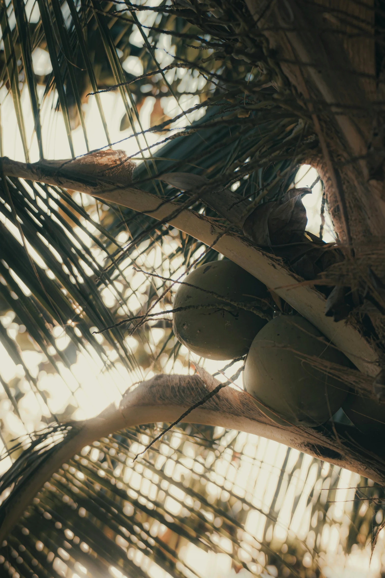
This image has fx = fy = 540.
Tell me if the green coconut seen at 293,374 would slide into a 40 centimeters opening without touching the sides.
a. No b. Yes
b
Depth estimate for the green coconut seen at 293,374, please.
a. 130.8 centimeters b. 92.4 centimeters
b
